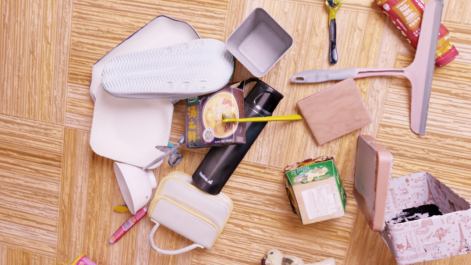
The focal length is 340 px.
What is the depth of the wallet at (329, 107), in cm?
65.2
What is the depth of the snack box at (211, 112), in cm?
64.9
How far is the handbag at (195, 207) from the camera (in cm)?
71.9
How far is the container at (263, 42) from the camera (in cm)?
61.8
